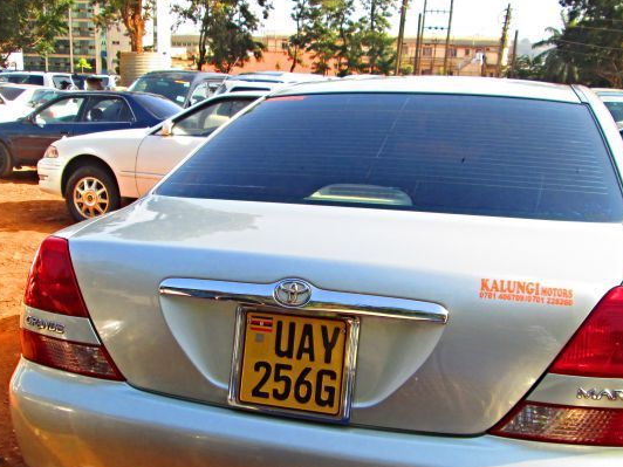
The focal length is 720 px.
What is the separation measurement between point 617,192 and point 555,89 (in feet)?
3.21

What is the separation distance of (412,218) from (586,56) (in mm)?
52237

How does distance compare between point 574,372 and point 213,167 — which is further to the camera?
point 213,167

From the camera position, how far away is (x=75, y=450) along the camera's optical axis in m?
2.00

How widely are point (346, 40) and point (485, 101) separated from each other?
56.2m

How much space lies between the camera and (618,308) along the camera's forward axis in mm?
1762

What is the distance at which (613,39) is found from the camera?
47.4 m

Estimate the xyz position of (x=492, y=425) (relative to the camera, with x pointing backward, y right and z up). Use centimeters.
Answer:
(-176, 44, -47)

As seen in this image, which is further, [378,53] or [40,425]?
[378,53]

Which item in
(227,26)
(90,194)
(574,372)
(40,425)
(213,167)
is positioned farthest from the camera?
(227,26)

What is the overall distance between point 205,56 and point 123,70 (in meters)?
19.3

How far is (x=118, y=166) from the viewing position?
867 cm

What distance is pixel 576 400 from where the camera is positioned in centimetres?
174

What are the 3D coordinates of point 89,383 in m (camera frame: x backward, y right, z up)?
(-2.02, -0.63, -0.43)

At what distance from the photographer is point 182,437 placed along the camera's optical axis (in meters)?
1.87

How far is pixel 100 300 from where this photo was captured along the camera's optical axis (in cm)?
202

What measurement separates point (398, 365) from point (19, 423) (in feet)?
3.83

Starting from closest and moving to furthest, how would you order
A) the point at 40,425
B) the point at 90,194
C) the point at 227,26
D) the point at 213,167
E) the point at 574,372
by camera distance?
the point at 574,372 < the point at 40,425 < the point at 213,167 < the point at 90,194 < the point at 227,26

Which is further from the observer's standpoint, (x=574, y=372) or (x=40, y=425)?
(x=40, y=425)

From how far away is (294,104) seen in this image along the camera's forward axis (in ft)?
9.99

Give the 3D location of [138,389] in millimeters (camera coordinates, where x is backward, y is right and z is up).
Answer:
(-1981, -479, -432)

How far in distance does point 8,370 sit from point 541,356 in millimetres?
3514

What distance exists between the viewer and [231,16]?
49047mm
